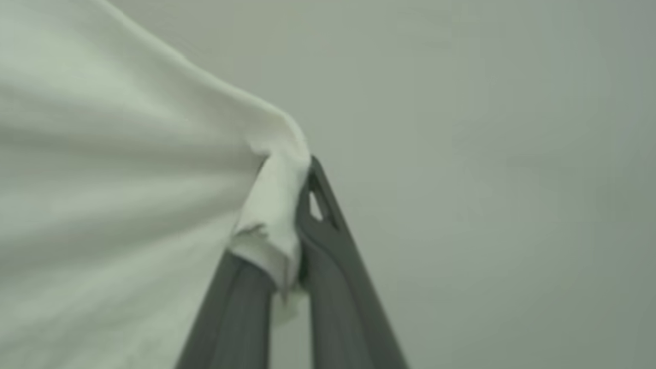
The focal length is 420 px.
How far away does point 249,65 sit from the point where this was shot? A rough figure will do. 33 centimeters from the camera.
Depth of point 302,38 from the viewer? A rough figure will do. That's 35 centimeters.
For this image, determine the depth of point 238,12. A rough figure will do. 33 centimeters, roughly.
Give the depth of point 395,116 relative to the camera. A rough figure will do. About 38 centimeters.
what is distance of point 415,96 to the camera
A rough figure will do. Roughly 38 centimeters from the viewpoint.
